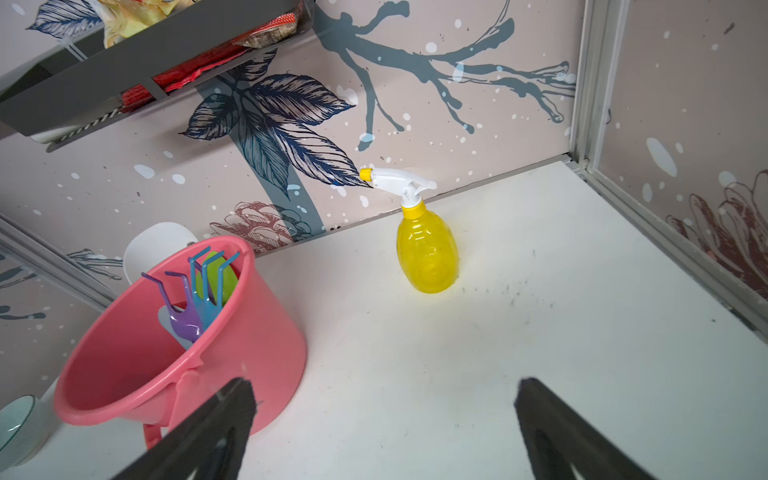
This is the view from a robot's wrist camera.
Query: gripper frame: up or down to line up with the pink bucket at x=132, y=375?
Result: For pointing at the pink bucket at x=132, y=375, the required vertical shift in gripper coordinates is down.
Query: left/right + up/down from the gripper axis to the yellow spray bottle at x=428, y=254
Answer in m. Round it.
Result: The in-plane displacement from the gripper axis to the yellow spray bottle at x=428, y=254 amounts to 0.06 meters right and 0.09 meters down.
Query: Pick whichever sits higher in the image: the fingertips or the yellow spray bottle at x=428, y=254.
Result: The yellow spray bottle at x=428, y=254 is higher in the image.
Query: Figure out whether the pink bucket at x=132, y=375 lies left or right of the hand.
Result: For the pink bucket at x=132, y=375, it's left.
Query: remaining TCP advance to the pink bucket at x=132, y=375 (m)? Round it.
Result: 0.15 meters in the pointing direction.
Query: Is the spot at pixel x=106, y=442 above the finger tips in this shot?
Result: No.
